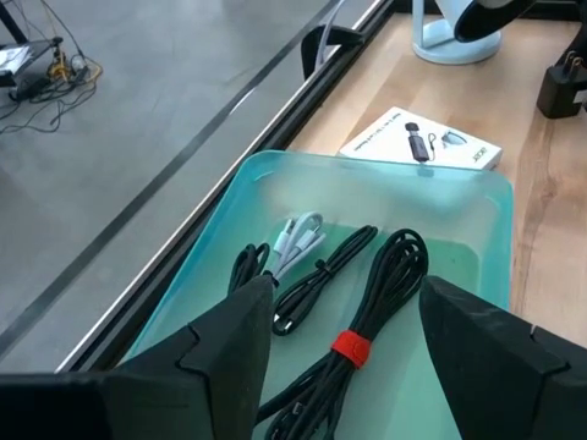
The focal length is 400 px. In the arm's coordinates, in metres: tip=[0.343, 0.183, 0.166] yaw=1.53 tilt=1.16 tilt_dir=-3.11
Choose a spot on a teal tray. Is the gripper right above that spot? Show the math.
Teal tray: pixel (475, 232)
Where the gripper would land: below the picture
Gap right in the picture ≈ 0.092 m
Gap up in the picture ≈ 0.146 m
Picture right, in the arm's axes = (cos(yaw), sin(yaw)) = (cos(1.53), sin(1.53)) = (0.041, 0.999)
Picture up, in the arm's axes = (-sin(yaw), cos(yaw)) = (-0.999, 0.041)
Move = gap right × picture right + gap up × picture up = 0.092 × (0.041, 0.999) + 0.146 × (-0.999, 0.041) = (-0.142, 0.098) m
Goal = tip + move = (0.343, 0.183) + (-0.142, 0.098) = (0.201, 0.281) m
Distance to move = √((-0.142)² + 0.098²) = 0.173 m
Lined up (within 0.02 m)? 0.173 ≥ 0.02, so no
